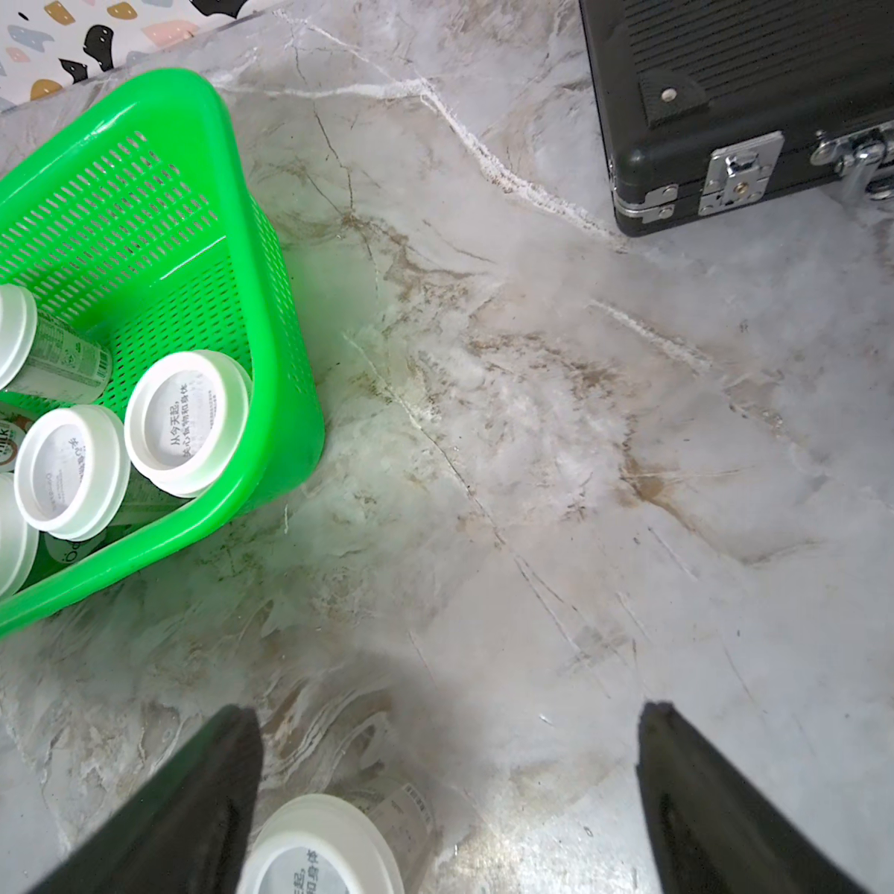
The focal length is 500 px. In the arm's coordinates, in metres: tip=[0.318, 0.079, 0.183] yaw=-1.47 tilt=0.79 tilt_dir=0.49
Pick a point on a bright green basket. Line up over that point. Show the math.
Bright green basket: at (124, 221)
Going straight down, the gripper lands at: (574, 641)
Gap right in the picture ≈ -0.288 m
Gap up in the picture ≈ 0.255 m
Picture right, in the arm's axes = (cos(yaw), sin(yaw)) = (cos(-1.47), sin(-1.47)) = (0.101, -0.995)
Picture up, in the arm's axes = (-sin(yaw), cos(yaw)) = (0.995, 0.101)
Move = gap right · picture right + gap up · picture up = -0.288 · (0.101, -0.995) + 0.255 · (0.995, 0.101) = (0.225, 0.312) m
New position = tip + move = (0.318, 0.079) + (0.225, 0.312) = (0.543, 0.391) m
Distance to move = √(0.225² + 0.312²) = 0.385 m
Lined up before the move (within 0.02 m)? 0.385 ≥ 0.02, so no
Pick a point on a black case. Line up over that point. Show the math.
Black case: at (759, 100)
Going straight down, the gripper lands at: (574, 641)
Gap right in the picture ≈ 0.095 m
Gap up in the picture ≈ 0.203 m
Picture right, in the arm's axes = (cos(yaw), sin(yaw)) = (cos(-1.47), sin(-1.47)) = (0.101, -0.995)
Picture up, in the arm's axes = (-sin(yaw), cos(yaw)) = (0.995, 0.101)
Move = gap right · picture right + gap up · picture up = 0.095 · (0.101, -0.995) + 0.203 · (0.995, 0.101) = (0.212, -0.074) m
New position = tip + move = (0.318, 0.079) + (0.212, -0.074) = (0.530, 0.005) m
Distance to move = √(0.212² + (-0.074)²) = 0.225 m
Lined up before the move (within 0.02 m)? 0.225 ≥ 0.02, so no
